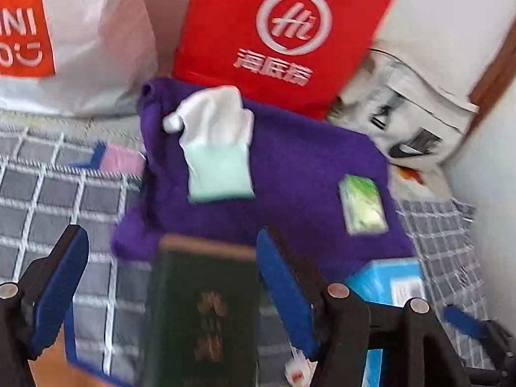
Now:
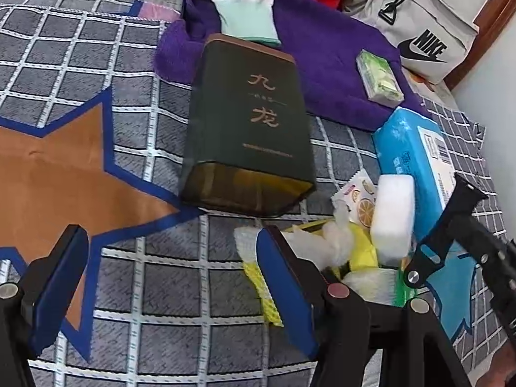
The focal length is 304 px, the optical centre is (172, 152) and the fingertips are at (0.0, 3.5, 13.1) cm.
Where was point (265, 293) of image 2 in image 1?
out of view
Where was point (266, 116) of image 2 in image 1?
[211, 349]
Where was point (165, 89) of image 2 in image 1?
[123, 273]
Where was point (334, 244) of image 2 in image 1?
out of view
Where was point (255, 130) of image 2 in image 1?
[196, 366]
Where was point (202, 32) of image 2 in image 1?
[168, 191]
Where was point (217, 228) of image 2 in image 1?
out of view
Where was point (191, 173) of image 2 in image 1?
[142, 378]
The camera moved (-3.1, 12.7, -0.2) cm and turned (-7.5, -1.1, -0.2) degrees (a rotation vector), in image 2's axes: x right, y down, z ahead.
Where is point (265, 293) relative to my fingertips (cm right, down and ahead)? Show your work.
Same point in image 1: out of view, so can't triangulate
Depth ≈ 17.0 cm
Right of the camera ≈ 5.8 cm
Down from the camera ≈ 8.8 cm
Offset = (right, down, depth) - fingertips = (5.8, 8.8, 17.0) - (0.0, 3.5, 13.1) = (5.8, 5.3, 3.9) cm
If I closed now, would that point be between the fingertips? no
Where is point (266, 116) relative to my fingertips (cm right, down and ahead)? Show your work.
Same point in image 1: (211, 349)
Lens distortion: too large to triangulate
Depth ≈ 18.5 cm
Right of the camera ≈ 5.9 cm
Down from the camera ≈ -2.3 cm
Offset = (right, down, depth) - fingertips = (5.9, -2.3, 18.5) - (0.0, 3.5, 13.1) = (5.9, -5.8, 5.4) cm
If I closed now, would that point be between the fingertips? no
